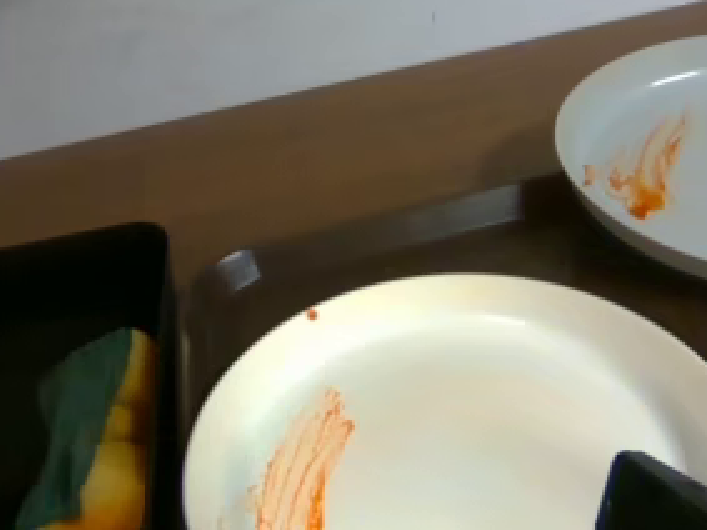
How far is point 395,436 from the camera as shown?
320 mm

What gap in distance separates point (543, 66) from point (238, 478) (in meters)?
0.40

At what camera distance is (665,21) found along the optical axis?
24.42 inches

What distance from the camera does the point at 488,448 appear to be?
1.019 feet

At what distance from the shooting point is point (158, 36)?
58.3 centimetres

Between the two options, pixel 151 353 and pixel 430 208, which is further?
pixel 430 208

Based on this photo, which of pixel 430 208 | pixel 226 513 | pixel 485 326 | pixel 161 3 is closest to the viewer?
pixel 226 513

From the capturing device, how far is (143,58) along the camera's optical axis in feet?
1.94

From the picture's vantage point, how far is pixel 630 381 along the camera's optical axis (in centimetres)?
32.3

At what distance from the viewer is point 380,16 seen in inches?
23.79

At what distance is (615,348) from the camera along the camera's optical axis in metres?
0.33

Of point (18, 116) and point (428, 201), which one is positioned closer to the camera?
point (428, 201)

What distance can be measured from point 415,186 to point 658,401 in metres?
0.20

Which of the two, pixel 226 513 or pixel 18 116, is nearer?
pixel 226 513

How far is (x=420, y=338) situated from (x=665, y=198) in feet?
0.46

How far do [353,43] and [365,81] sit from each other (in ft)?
0.10

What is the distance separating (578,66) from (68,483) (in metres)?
0.45

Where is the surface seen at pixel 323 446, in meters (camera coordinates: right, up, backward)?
(-0.013, -0.069, -0.318)

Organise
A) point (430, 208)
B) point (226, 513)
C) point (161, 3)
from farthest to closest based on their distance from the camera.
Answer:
point (161, 3), point (430, 208), point (226, 513)

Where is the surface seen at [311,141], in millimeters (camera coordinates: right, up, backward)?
(-30, 84, -551)

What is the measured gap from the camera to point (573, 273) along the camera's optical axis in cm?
39.1

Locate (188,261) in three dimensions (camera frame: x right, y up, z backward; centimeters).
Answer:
(-9.3, 0.2, -44.9)

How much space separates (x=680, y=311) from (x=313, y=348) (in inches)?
5.95
